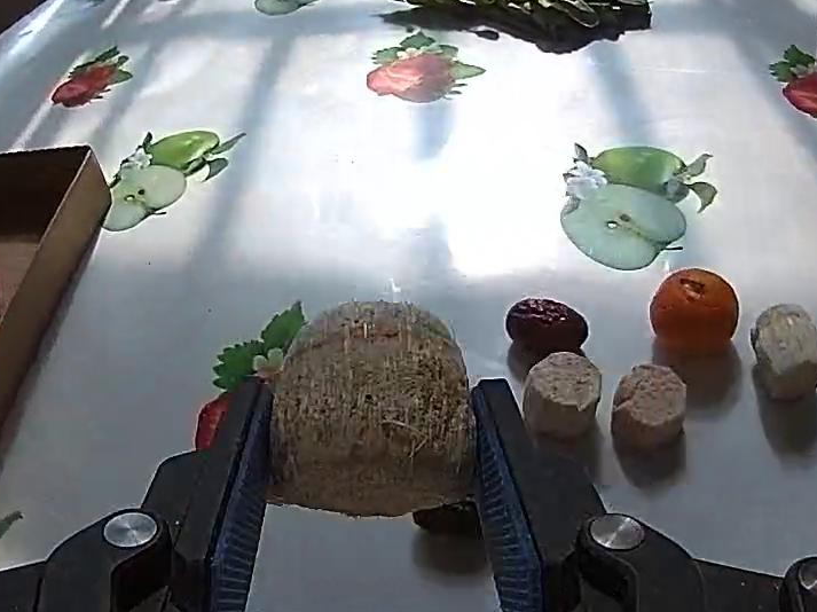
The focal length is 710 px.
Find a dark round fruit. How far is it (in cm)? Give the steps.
Pixel: (543, 323)
Edge pixels: (507, 333), (583, 319)
Apparent size = √((583 − 507)² + (333 − 319)²) = 77 px
True size ≈ 3.0 cm
Distance = focal length × true size / apparent size = 710 × 3.0 / 77 = 27.7 cm
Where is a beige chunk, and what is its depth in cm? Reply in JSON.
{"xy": [651, 395], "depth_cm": 22.5}
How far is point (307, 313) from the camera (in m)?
0.304
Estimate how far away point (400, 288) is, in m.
0.305
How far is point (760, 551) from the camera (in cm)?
18.6
